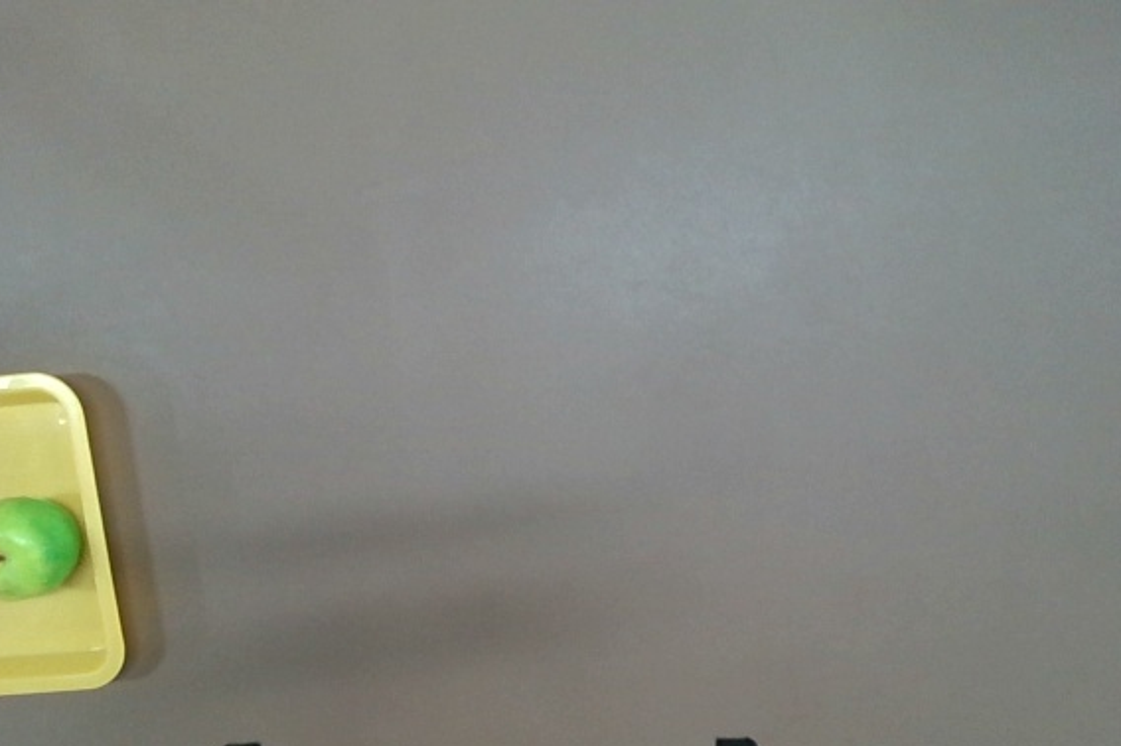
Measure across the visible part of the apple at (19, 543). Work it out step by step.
Actual span ≈ 7.9 cm
Edge pixels: (19, 498), (19, 598)
Span in pixels = 598 - 498 = 100 px
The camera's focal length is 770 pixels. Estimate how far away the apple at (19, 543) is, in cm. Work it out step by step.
Distance from the camera = focal length · actual span / span in pixels = 770 · 7.9 / 100 = 60.8 cm
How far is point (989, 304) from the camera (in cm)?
58.0
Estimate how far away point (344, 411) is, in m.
0.618
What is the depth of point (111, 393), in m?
0.626
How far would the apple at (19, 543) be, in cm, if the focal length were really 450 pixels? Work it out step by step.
Distance from the camera = focal length · actual span / span in pixels = 450 · 7.9 / 100 = 35.5 cm
